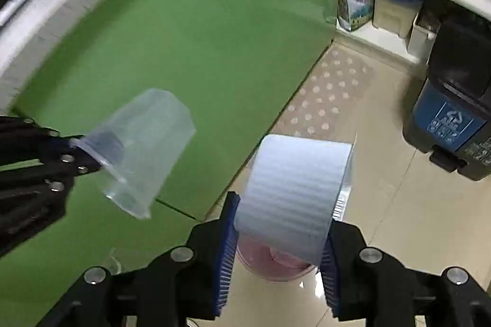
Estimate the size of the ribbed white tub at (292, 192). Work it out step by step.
True size ≈ 4.3 cm
Edges: (273, 249), (309, 139)
Size in pixels = sqrt((309 - 273)^2 + (249 - 139)^2) = 116 px
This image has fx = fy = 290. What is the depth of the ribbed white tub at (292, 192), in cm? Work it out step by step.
Depth = focal length * true size / size in pixels = 290 * 4.3 / 116 = 10.8 cm
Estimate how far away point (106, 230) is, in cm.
44.8
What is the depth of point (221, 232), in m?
0.094
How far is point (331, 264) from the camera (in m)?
0.080
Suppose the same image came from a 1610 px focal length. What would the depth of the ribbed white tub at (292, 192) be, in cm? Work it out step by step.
Depth = focal length * true size / size in pixels = 1610 * 4.3 / 116 = 59.7 cm
